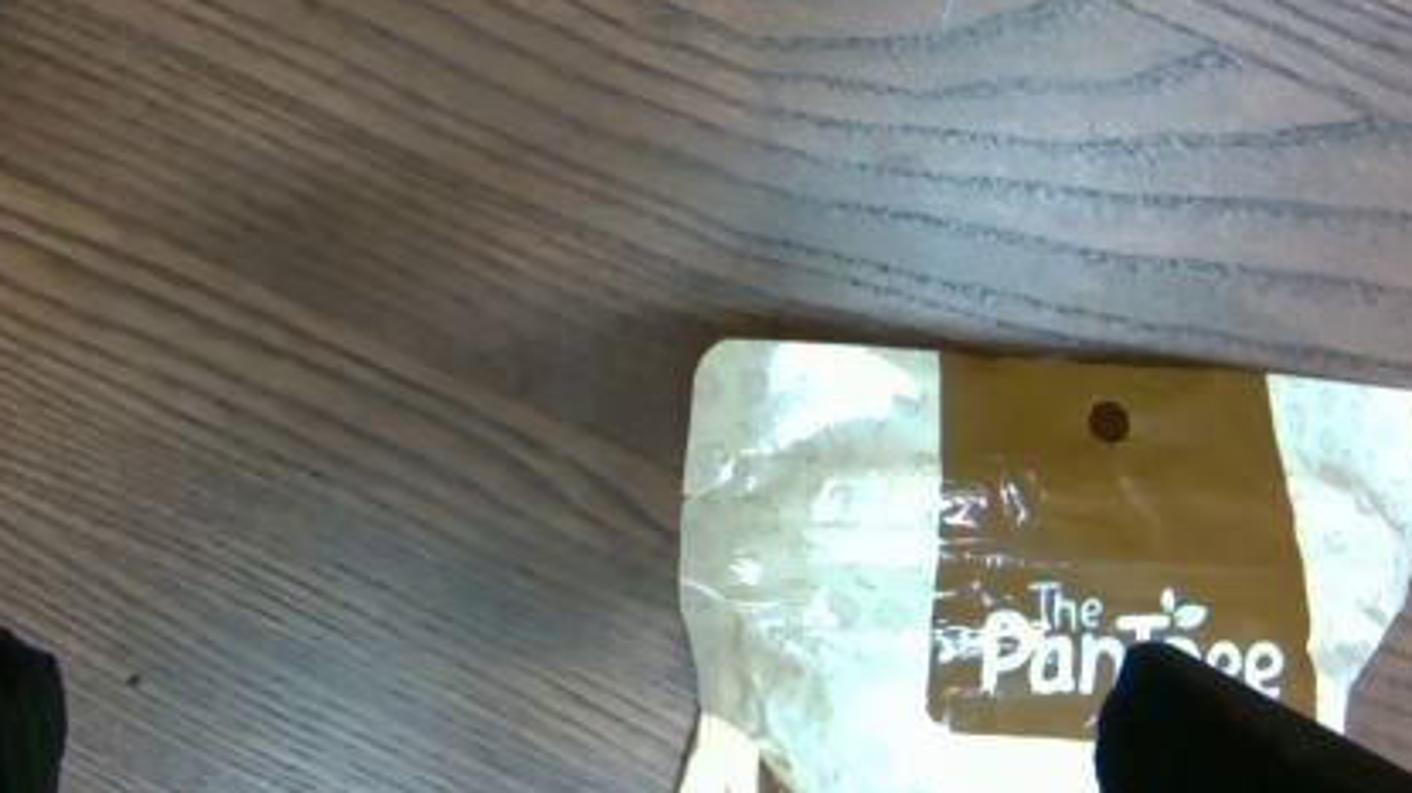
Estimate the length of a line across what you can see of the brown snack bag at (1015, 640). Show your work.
True span ≈ 13.0 cm
Opposite edges: (687, 622), (1366, 660)
Span in the image = √((1366 - 687)² + (660 - 622)²) = 680 px
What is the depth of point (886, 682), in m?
0.19
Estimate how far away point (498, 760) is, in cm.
24.8
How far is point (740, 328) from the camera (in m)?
0.23
